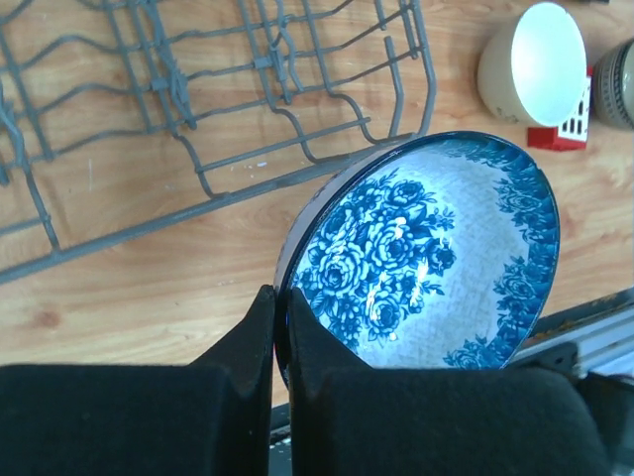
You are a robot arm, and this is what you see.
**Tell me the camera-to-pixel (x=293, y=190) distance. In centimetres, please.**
37.1 cm

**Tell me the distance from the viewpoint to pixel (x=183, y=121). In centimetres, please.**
31.5 cm

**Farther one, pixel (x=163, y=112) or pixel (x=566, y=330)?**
pixel (x=566, y=330)

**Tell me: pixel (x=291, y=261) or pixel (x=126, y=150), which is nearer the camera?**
pixel (x=291, y=261)

